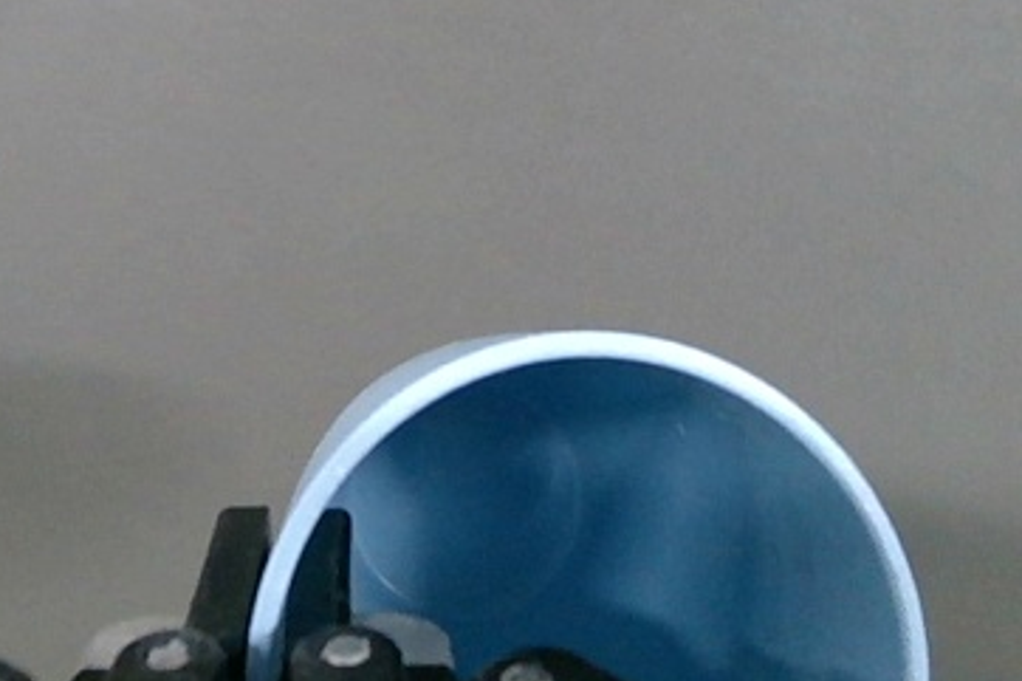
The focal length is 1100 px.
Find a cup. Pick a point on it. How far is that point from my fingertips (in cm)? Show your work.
Where the fingertips would meet: at (287, 621), depth ≈ 16.4 cm
Cup: at (614, 498), depth ≈ 19.3 cm
Ahead = object depth - fingertip depth = 19.3 - 16.4 = 2.9 cm
Right of the fingertips ≈ 5.6 cm
Down from the fingertips ≈ -1.1 cm
Straight-line distance = √(ahead² + right² + down²) = √(2.9² + 5.6² + (-1.1)²) = 6.4 cm
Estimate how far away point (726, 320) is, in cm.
41.3
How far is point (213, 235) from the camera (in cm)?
41.3
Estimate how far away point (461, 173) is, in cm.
41.1
